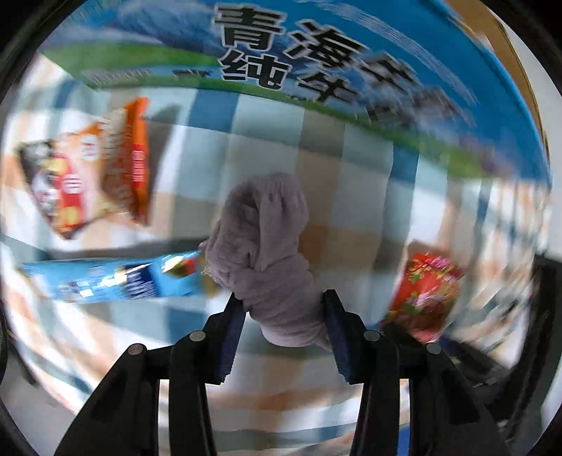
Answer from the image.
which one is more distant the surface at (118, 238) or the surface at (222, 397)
surface at (222, 397)
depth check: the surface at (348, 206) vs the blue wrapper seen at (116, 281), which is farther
surface at (348, 206)
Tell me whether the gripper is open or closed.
Partly open, around a grey object.
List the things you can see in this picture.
There is a blue and green box with Chinese writing, a grey plush-like object, several small shiny packets, a striped cloth and black gripper fingers.
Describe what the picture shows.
Black gripper fingers reach around a fuzzy grey object on a striped cloth, with small colourful packets nearby and a blue box with Chinese writing at the top.
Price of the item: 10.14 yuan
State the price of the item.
The item costs 10.14 yuan.
